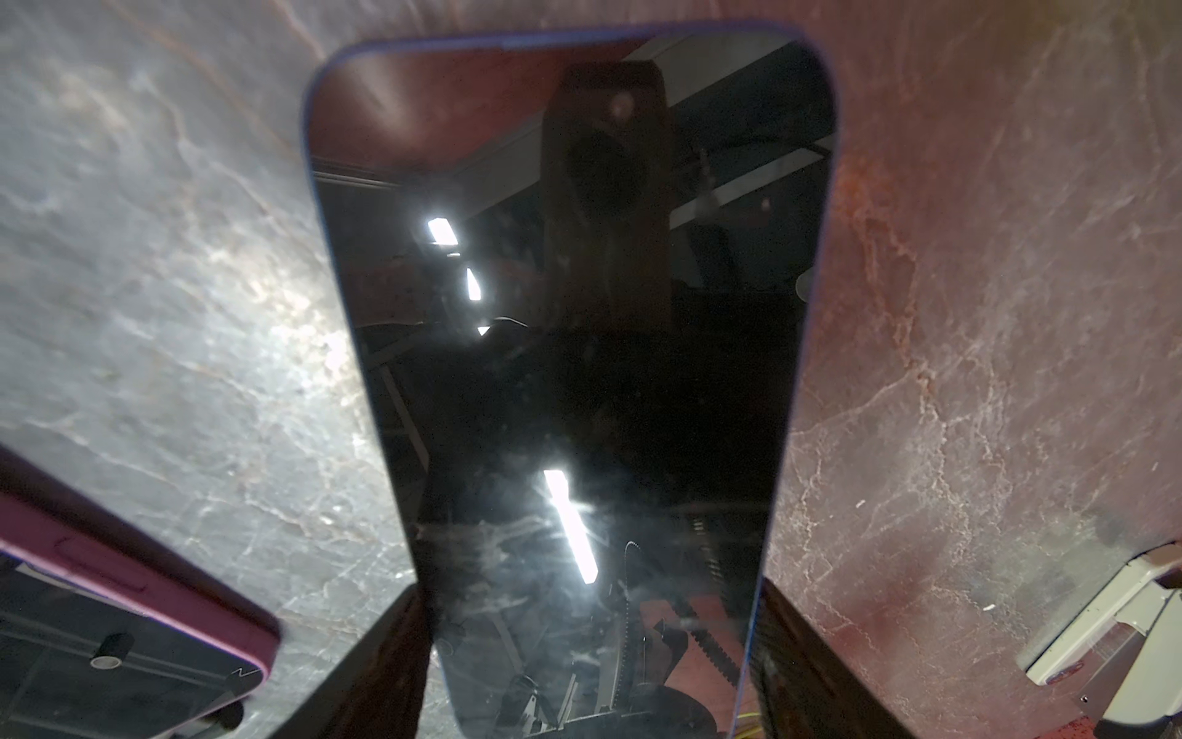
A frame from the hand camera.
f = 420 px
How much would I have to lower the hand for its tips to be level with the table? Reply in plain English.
The tool tip's height over the table is 23 mm.

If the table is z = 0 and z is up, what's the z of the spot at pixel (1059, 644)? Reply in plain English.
The spot at pixel (1059, 644) is 0 mm above the table.

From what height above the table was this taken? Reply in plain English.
The camera is 75 mm above the table.

